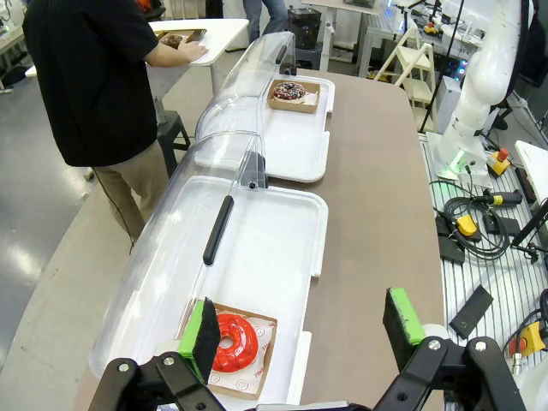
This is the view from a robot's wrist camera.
Compute the norm of the vector from the surface at (330, 46) to the surface at (496, 189). Answer in m.
=> ~1.62 m
distance from camera to the surface at (172, 242) in m?
=> Around 0.55 m.
I need to know: is the surface at (496, 189) nearer the camera than the surface at (330, 46) is? Write 1 for yes and 0 for no.
=> 1
If you measured straight from the surface at (332, 51) to the surface at (421, 88) with a ruler, what would you get in m?
=> Around 1.34 m.
is the camera less than 4 m away from the surface at (421, 88)
Write 1 for yes and 0 for no.
=> 1
From where this photo was taken, how far away is the surface at (332, 51) in m?
=> About 2.91 m from the camera.
So how far is the surface at (353, 60) from the surface at (82, 360) in m?
=> About 3.26 m, straight-line.
